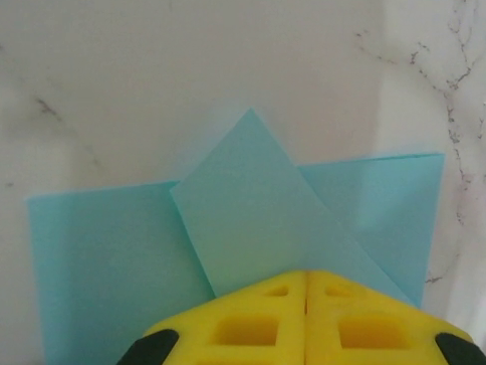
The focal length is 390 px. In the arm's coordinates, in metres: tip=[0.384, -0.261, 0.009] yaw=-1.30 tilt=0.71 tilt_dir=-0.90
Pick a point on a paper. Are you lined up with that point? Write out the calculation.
Paper: at (253, 210)
Spot straight below the gripper: (305, 290)
Error right in the image ≈ -0.014 m
Error up in the image ≈ 0.024 m
Image right, in the arm's axes = (cos(yaw), sin(yaw)) = (cos(-1.30), sin(-1.30)) = (0.267, -0.964)
Image up, in the arm's axes = (-sin(yaw), cos(yaw)) = (0.964, 0.267)
Move = error right × image right + error up × image up = -0.014 × (0.267, -0.964) + 0.024 × (0.964, 0.267) = (0.019, 0.020) m
New position = tip + move = (0.384, -0.261) + (0.019, 0.020) = (0.403, -0.241) m
Distance to move = √(0.019² + 0.020²) = 0.028 m
Lined up (within 0.02 m)? 0.028 ≥ 0.02, so no
